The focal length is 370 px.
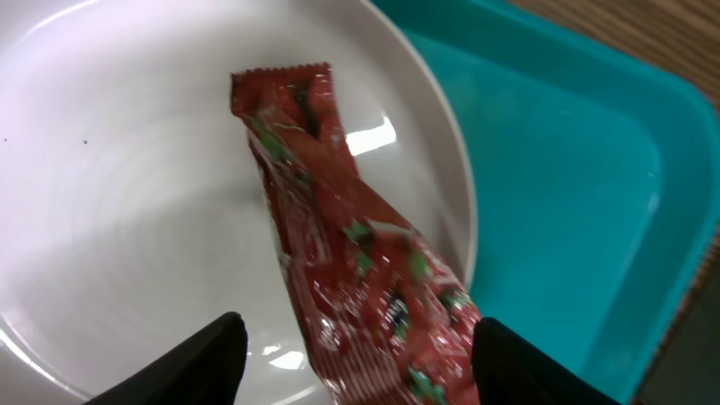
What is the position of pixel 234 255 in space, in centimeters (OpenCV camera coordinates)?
(-4.7, 2.0, 13.6)

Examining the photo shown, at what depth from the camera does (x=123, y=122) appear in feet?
0.39

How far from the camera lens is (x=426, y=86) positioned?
123 millimetres

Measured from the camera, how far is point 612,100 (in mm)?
142

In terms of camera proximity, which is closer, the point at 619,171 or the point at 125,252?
the point at 125,252

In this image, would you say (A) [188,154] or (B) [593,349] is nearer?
(A) [188,154]

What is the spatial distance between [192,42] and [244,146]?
0.04 meters

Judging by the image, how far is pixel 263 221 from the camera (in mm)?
134

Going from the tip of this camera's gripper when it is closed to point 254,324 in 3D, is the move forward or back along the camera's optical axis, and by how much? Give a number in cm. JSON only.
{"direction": "forward", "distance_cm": 4.7}

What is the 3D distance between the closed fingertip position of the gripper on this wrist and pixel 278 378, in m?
0.07

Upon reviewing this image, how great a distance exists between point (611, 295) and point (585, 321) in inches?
0.64

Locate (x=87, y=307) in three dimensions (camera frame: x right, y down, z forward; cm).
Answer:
(-10.1, 3.8, 13.3)

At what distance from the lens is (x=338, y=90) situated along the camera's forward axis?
127 mm

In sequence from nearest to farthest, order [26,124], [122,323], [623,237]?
[26,124], [122,323], [623,237]

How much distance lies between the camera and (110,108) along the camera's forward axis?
0.388ft

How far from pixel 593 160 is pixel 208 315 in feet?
0.55

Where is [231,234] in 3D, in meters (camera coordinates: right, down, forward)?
(-0.048, 0.011, 0.134)

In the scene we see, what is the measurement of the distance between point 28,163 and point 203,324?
0.262 ft

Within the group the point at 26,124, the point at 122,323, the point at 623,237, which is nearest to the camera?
the point at 26,124

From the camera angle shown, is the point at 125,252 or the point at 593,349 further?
the point at 593,349

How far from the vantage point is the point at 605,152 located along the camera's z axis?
5.91 inches

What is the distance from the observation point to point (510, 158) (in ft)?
0.48

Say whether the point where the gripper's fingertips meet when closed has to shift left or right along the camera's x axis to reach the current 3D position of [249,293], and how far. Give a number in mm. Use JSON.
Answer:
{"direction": "left", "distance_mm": 42}

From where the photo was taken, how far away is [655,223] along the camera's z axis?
15.3 centimetres

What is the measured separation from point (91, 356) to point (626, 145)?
0.23 m

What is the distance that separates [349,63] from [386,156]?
3.5 centimetres

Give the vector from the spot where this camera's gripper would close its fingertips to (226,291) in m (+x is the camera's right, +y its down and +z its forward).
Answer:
(-0.050, 0.000, 0.043)
